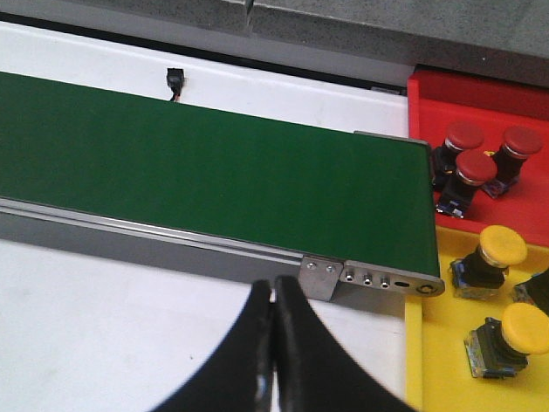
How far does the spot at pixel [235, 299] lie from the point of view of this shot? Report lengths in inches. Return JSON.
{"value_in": 15.5}
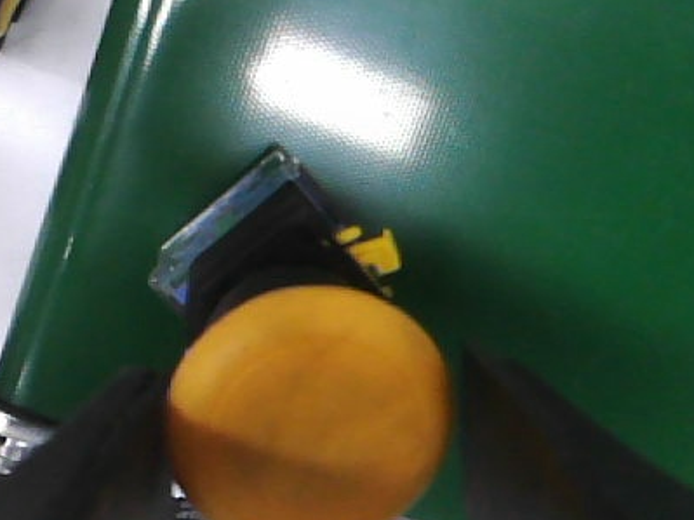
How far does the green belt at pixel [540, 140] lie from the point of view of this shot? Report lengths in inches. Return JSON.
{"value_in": 7.4}
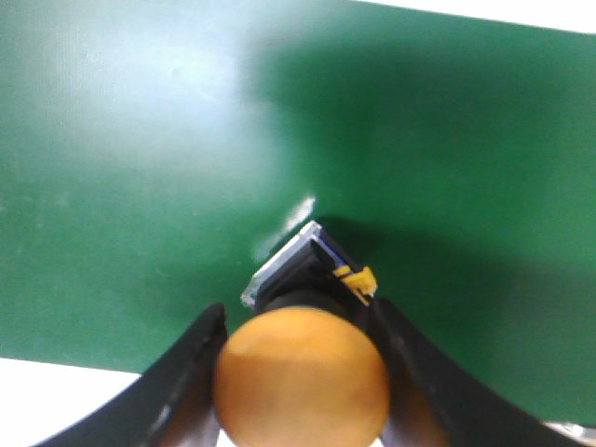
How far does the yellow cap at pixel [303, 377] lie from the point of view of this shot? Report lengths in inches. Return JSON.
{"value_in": 3.3}
